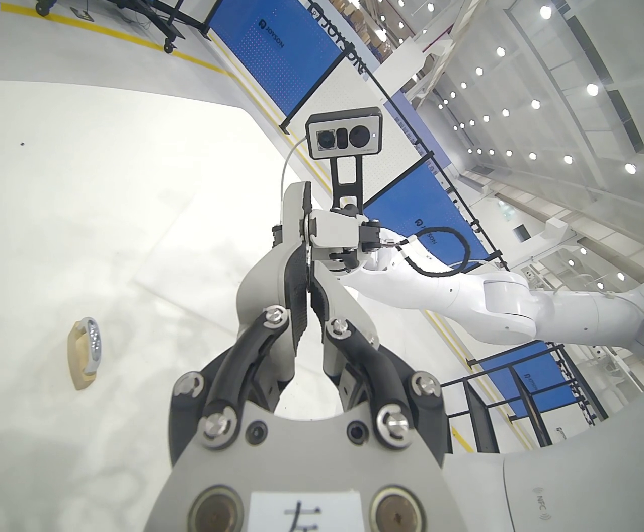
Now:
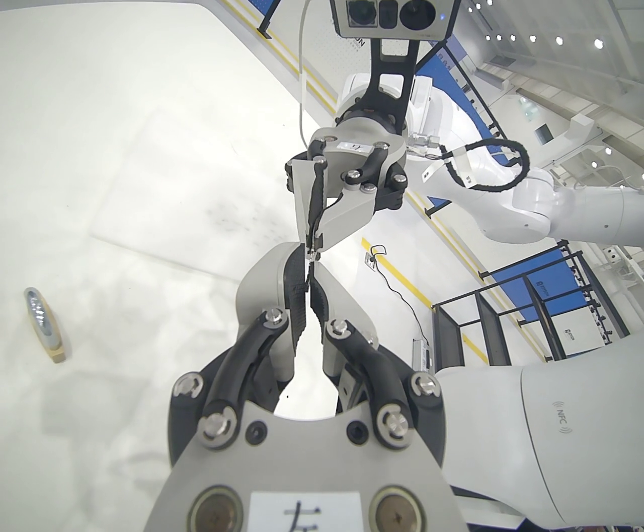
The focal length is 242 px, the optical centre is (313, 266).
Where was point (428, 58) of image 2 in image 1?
[418, 165]
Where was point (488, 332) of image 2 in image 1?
[477, 424]
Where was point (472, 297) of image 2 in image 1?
[460, 385]
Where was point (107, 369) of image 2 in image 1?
[122, 405]
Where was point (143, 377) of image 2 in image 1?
[151, 419]
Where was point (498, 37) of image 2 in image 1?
[478, 151]
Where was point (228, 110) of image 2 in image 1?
[256, 194]
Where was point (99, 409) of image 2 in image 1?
[107, 443]
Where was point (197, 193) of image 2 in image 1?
[223, 258]
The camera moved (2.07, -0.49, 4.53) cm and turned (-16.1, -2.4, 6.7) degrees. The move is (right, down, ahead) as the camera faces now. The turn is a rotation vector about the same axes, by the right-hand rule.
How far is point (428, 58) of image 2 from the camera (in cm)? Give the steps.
Same point in image 1: (418, 165)
Lens distortion: too large to triangulate
Estimated depth ≈ 221.0 cm
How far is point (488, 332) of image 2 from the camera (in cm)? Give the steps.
Same point in image 1: (477, 424)
Lens distortion: too large to triangulate
Estimated depth ≈ 180.5 cm
